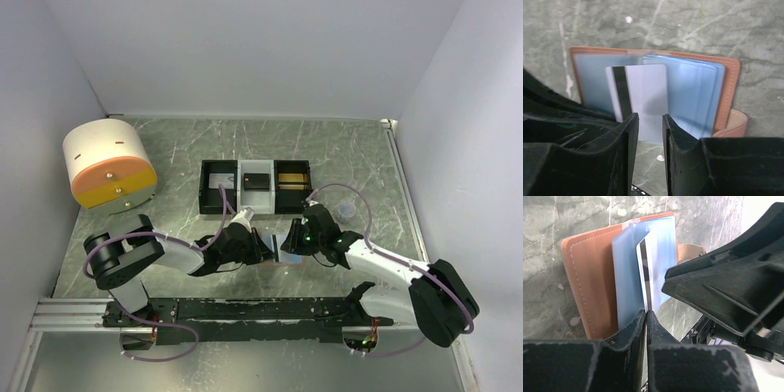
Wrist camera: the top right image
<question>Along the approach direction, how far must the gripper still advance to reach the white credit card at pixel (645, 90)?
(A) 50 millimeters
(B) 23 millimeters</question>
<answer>B</answer>
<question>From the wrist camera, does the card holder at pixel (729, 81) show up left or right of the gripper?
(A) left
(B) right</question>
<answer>B</answer>
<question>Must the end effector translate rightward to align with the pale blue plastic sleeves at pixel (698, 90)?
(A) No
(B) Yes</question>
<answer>B</answer>
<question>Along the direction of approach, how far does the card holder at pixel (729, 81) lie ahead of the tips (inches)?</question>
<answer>0.4 inches</answer>
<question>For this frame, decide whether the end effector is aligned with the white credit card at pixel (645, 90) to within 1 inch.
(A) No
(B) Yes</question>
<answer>B</answer>
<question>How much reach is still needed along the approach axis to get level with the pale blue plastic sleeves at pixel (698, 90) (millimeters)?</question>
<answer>13 millimeters</answer>
